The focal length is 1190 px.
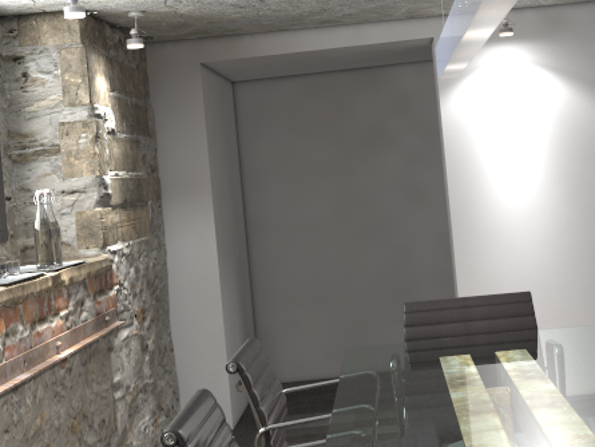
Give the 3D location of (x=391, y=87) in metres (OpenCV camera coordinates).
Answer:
(0.62, -0.90, 7.81)

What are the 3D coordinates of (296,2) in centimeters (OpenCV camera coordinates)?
(-1, -103, 550)

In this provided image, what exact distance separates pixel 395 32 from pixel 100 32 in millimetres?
1735

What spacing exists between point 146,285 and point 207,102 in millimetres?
1257

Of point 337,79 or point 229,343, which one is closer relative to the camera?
point 229,343

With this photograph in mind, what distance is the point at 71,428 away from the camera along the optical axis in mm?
4519

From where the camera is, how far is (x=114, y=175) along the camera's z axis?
549 cm

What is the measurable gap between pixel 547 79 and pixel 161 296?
2387 millimetres

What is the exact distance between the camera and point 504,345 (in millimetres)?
3916

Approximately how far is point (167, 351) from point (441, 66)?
3.06 meters

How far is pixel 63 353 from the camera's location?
4.28m

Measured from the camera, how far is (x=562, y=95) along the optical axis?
6.39 meters

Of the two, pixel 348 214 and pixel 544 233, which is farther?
pixel 348 214

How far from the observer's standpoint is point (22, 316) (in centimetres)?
398

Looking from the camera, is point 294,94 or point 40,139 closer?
point 40,139

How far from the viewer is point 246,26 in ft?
20.3

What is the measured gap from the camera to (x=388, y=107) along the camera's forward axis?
7.82 meters

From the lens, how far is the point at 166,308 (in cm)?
648

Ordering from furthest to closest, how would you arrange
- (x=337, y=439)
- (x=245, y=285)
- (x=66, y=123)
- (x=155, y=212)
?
(x=245, y=285), (x=155, y=212), (x=66, y=123), (x=337, y=439)

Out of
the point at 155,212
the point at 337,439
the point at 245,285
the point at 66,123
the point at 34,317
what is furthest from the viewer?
the point at 245,285

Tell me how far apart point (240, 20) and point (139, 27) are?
499 mm

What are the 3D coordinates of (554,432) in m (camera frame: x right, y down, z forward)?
(0.57, 0.46, 2.62)

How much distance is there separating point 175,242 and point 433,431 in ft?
13.0
